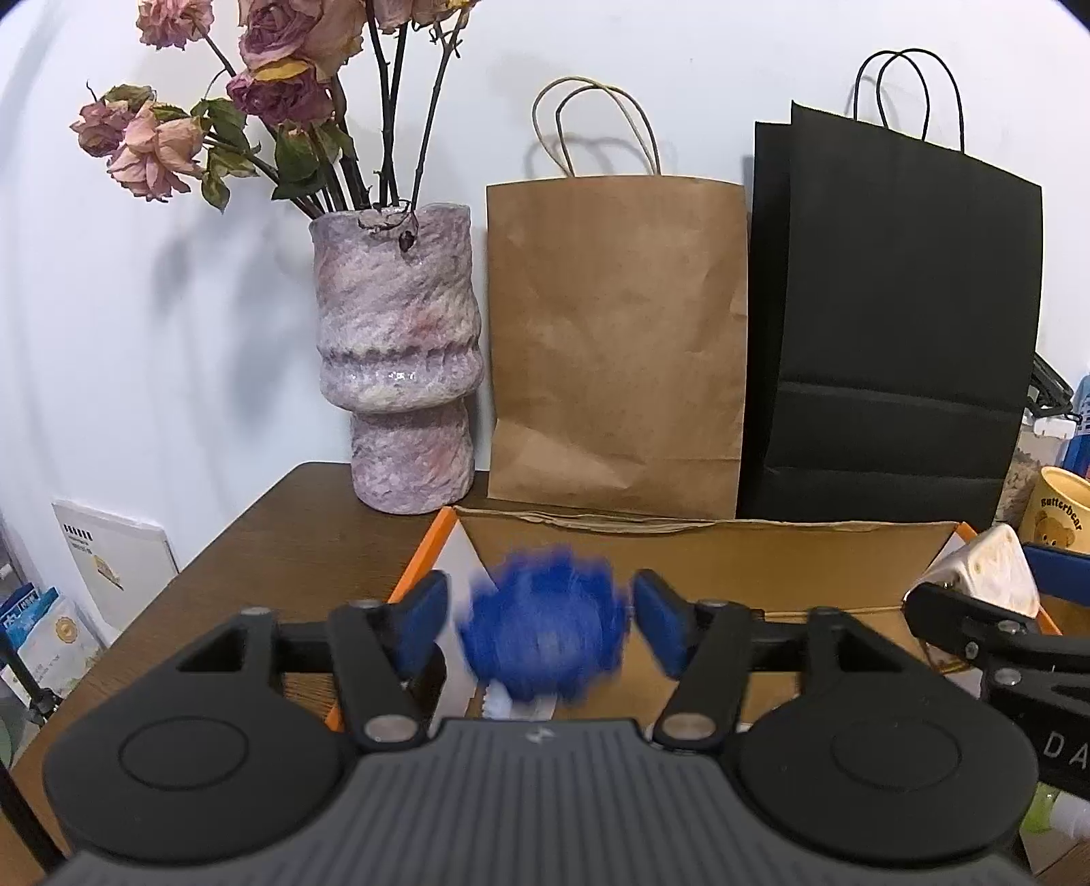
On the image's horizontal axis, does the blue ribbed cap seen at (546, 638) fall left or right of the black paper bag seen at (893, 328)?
left
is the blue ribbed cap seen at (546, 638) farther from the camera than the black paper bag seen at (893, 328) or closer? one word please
closer
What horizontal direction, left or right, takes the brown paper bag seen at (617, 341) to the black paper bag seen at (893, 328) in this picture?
right
